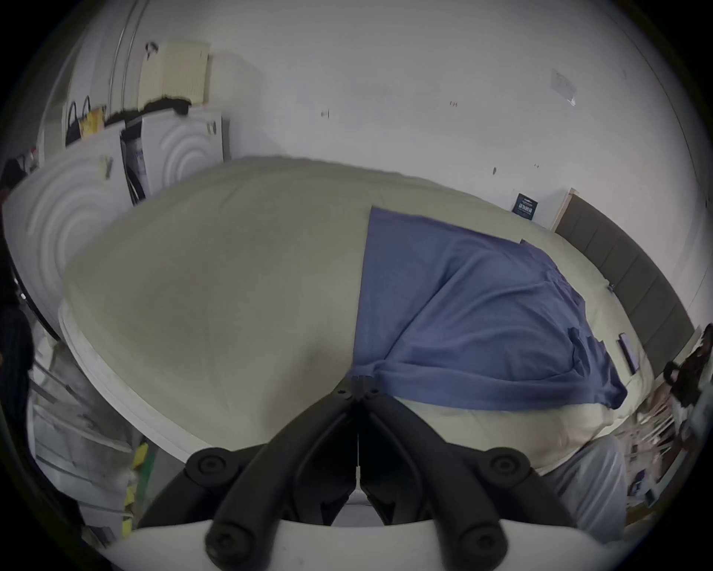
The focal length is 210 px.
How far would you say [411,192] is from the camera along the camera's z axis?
0.70 m

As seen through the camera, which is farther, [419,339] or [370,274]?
[370,274]

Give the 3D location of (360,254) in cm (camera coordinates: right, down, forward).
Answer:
(0.6, -5.3, 35.0)

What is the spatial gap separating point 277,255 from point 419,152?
1028 millimetres

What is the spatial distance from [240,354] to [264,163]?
2.411 ft

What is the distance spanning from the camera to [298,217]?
397 millimetres

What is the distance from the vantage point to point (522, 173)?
0.88m

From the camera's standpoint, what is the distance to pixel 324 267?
307mm

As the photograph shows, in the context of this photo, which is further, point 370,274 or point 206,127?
point 206,127

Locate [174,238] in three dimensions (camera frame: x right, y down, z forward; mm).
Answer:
(-326, -85, 279)

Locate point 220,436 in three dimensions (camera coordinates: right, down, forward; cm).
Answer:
(-11.7, 12.9, 12.6)

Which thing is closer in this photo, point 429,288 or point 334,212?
point 429,288

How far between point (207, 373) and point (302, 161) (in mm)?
828

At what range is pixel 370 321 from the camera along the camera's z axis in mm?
251

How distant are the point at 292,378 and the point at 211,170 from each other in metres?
0.72

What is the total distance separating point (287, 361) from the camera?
19.4 cm

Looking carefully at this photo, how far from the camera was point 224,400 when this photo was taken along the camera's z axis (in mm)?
149

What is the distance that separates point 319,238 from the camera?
358 millimetres

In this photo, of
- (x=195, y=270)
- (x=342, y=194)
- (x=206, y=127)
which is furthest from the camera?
(x=206, y=127)

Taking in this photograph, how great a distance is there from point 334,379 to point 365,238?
0.27m

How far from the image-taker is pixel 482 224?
65.0 centimetres

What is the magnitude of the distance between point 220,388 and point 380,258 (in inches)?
11.24

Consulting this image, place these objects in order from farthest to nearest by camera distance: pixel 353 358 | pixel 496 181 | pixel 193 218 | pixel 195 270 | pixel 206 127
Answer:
1. pixel 496 181
2. pixel 206 127
3. pixel 193 218
4. pixel 195 270
5. pixel 353 358
